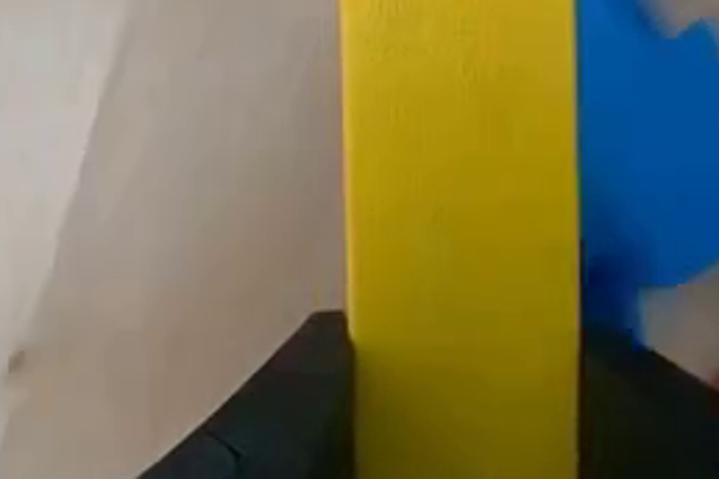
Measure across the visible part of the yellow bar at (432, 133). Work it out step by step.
True size ~ 2.4 cm
Edge pixels: (344, 136), (575, 130)
Size in the image = sqrt((575 - 344)**2 + (136 - 130)**2) = 231 px
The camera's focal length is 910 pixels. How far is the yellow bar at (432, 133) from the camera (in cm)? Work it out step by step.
Depth = focal length * true size / size in the image = 910 * 2.4 / 231 = 9.5 cm
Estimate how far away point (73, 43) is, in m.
0.17
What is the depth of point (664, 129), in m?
0.16
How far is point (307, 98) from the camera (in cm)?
17.9
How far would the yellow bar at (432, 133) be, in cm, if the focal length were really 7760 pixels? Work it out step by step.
Depth = focal length * true size / size in the image = 7760 * 2.4 / 231 = 80.6 cm
